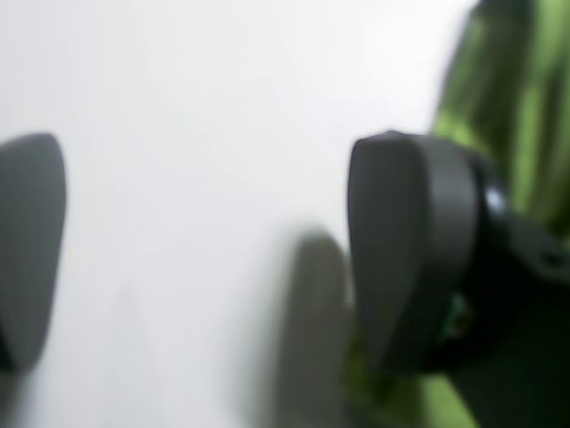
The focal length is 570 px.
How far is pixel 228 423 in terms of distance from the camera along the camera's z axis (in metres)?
0.13

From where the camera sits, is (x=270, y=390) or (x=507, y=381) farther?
(x=270, y=390)

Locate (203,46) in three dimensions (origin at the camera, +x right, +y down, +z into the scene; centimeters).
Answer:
(-2.1, -4.2, 14.2)

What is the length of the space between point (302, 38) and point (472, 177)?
0.243 feet

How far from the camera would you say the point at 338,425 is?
0.13 m

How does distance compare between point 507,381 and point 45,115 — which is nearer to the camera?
point 507,381

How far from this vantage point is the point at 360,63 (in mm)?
137

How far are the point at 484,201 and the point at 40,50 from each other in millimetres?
122

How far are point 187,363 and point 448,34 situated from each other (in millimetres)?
97

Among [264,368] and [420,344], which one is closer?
[420,344]

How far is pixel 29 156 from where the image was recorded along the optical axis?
0.09 m

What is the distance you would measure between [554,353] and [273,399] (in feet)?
0.23

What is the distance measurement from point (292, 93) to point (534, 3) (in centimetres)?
5.7

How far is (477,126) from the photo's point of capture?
13.4cm

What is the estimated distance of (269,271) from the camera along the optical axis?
133 mm

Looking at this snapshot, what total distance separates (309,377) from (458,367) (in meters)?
0.05

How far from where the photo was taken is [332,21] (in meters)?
0.14

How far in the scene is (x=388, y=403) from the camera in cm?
12.2

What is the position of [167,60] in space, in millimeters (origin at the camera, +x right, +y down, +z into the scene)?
(-30, -39, 142)

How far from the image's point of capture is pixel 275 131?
0.14 metres

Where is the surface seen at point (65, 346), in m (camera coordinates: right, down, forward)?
(-0.054, 0.033, 0.135)
